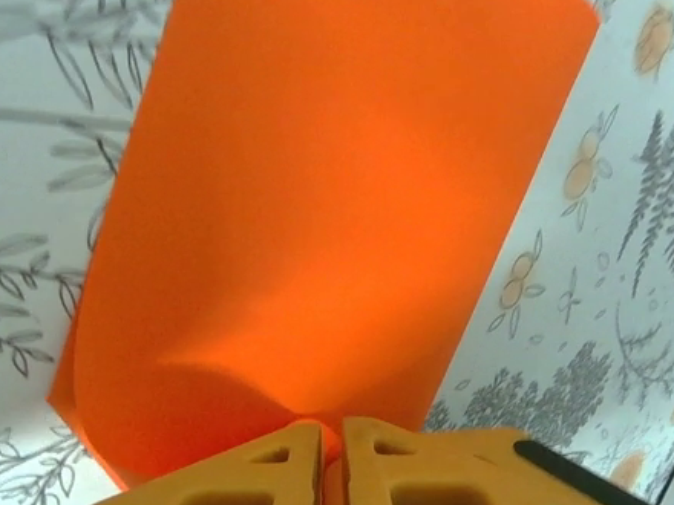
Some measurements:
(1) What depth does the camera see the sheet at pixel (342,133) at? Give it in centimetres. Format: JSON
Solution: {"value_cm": 10.9}
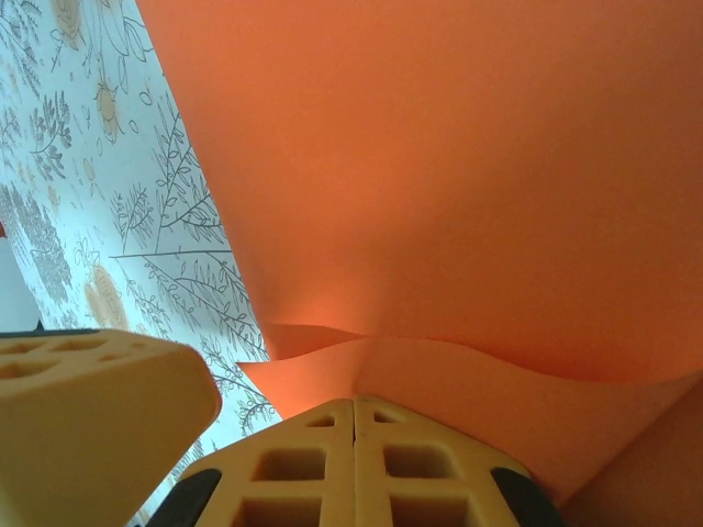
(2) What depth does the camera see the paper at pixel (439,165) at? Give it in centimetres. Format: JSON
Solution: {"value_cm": 6.0}
